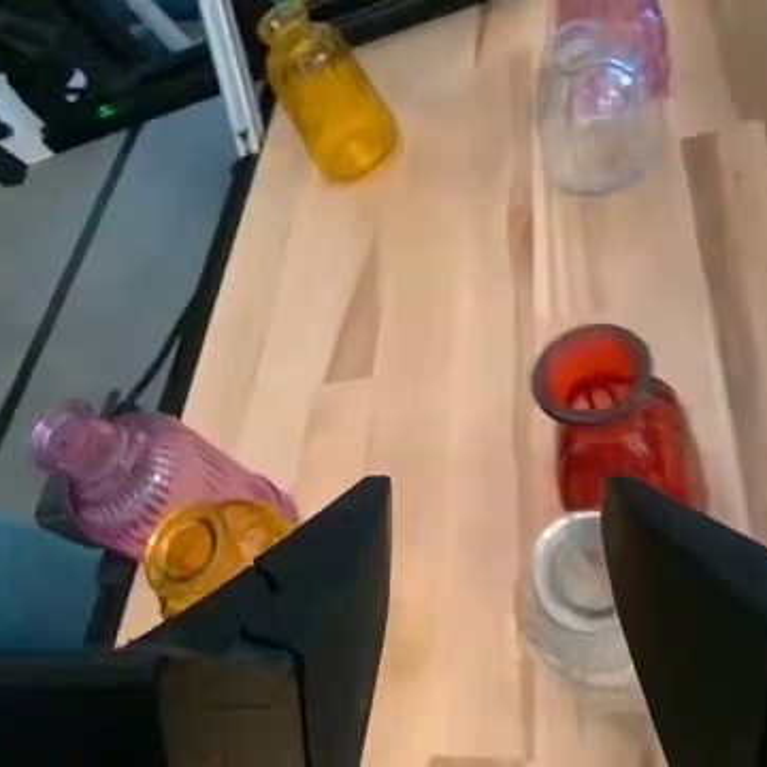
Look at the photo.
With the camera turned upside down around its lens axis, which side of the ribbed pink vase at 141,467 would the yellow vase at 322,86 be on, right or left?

Left

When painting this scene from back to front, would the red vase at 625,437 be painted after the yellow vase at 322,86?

Yes

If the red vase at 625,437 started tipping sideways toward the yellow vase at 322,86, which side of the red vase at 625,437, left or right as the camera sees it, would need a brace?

Left

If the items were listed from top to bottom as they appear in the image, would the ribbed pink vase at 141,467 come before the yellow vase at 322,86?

No

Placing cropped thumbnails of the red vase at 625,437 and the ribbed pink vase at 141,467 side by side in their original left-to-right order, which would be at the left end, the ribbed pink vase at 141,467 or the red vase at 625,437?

The ribbed pink vase

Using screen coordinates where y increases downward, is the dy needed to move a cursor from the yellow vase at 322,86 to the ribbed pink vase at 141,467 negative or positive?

Positive

